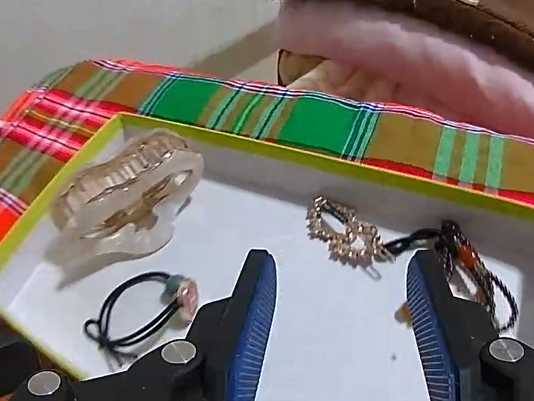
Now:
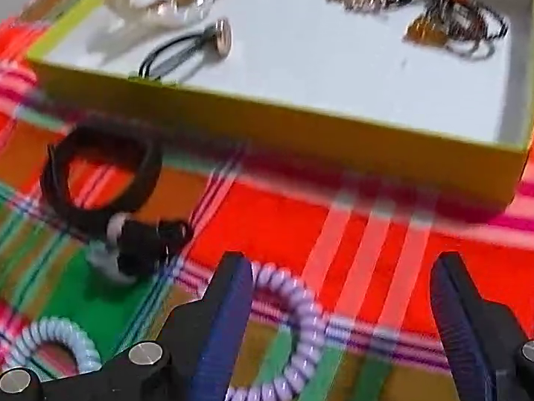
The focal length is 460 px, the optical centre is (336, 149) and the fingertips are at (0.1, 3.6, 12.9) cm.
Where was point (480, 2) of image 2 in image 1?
[488, 271]
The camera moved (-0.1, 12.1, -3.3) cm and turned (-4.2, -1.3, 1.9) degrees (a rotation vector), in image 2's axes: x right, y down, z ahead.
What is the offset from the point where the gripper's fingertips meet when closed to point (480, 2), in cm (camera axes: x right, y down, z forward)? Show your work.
In image 1: (488, 271)
Lens distortion: too large to triangulate
Depth by eye ≈ 25.1 cm
Right of the camera ≈ 8.4 cm
Down from the camera ≈ -8.6 cm
From the fingertips = (right, down, depth) - fingertips = (8.4, -8.6, 25.1) - (0.1, 3.6, 12.9) = (8.3, -12.2, 12.2) cm
Would the fingertips close on that exact spot? no
